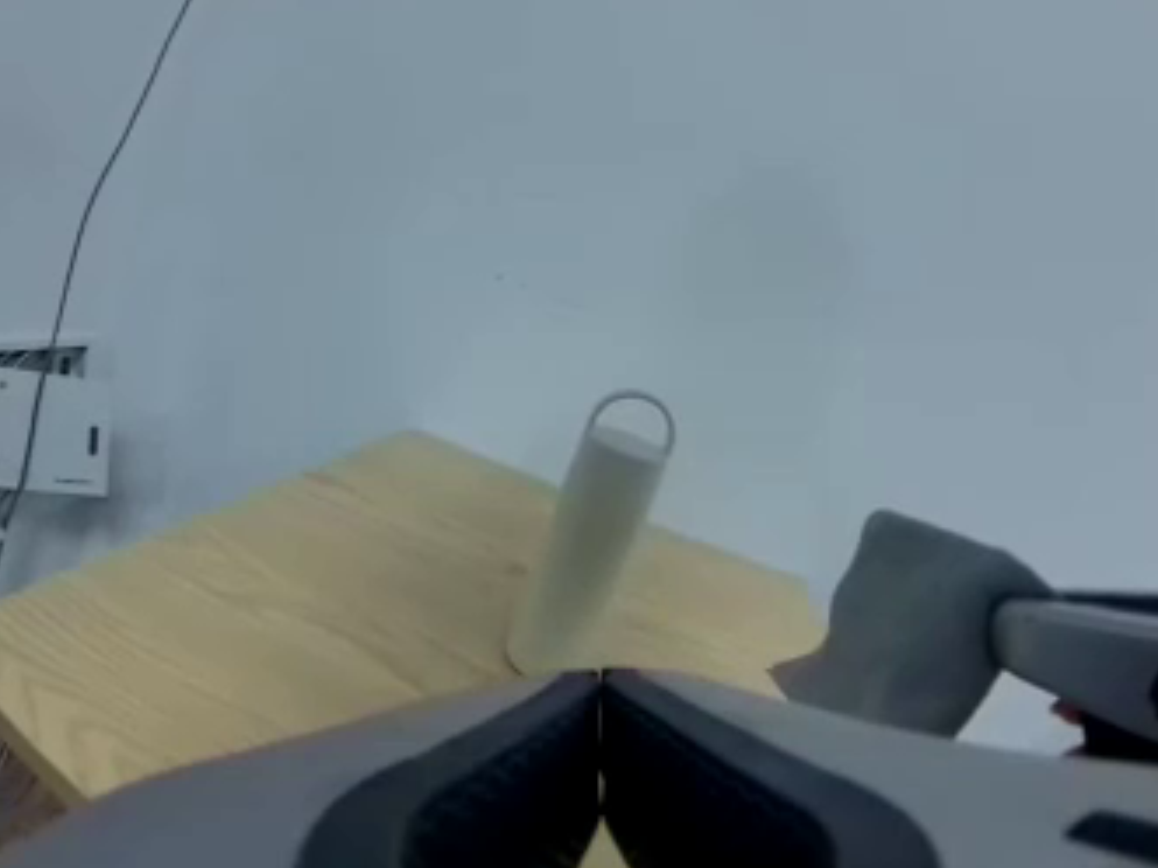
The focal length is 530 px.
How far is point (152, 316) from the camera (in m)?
0.790
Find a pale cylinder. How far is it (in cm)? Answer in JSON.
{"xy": [603, 530], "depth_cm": 32.0}
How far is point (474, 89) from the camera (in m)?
0.666
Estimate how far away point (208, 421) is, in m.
0.813
